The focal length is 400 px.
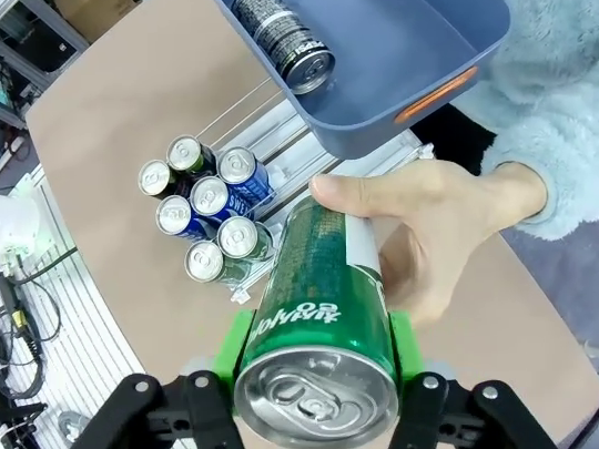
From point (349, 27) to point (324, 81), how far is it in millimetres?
80

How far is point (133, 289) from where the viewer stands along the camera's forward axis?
0.656 metres

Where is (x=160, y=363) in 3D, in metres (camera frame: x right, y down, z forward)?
(-0.239, 0.236, 0.628)

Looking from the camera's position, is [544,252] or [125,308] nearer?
[125,308]

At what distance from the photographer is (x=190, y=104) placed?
69.4cm

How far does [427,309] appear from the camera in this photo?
0.224 meters

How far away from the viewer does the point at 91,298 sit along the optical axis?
2.651 ft

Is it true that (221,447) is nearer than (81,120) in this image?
Yes

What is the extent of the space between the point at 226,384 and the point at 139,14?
895 mm

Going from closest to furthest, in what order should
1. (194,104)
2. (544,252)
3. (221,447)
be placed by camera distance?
(221,447) → (194,104) → (544,252)

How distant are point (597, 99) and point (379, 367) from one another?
0.322m

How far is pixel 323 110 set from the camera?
367mm

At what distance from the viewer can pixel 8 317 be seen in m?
0.837

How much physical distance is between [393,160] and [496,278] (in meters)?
0.247

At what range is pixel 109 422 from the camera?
0.086 metres

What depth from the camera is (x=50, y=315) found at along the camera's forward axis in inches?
32.38

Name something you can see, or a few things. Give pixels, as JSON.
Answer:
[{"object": "green can", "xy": [320, 300]}]

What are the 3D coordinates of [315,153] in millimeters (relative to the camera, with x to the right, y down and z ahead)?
(25, -113, 631)
